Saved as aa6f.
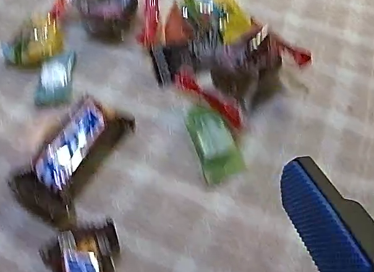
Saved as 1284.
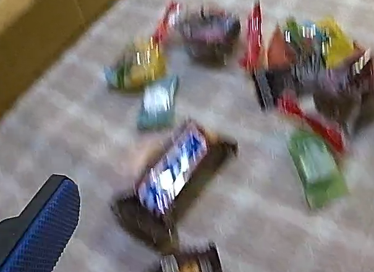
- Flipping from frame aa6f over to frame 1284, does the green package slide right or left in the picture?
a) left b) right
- b
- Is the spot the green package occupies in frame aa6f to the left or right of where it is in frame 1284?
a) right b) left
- b
